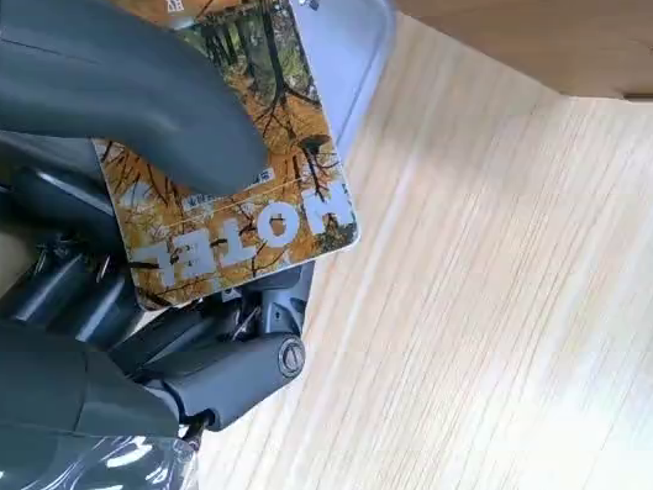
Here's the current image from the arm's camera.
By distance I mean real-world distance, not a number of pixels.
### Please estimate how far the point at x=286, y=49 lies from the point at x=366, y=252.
0.094 meters

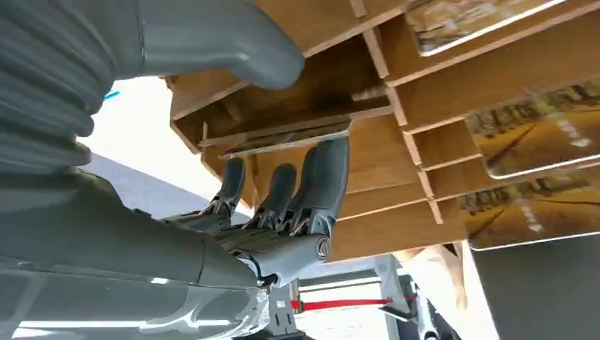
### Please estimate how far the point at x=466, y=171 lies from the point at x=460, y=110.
0.049 meters

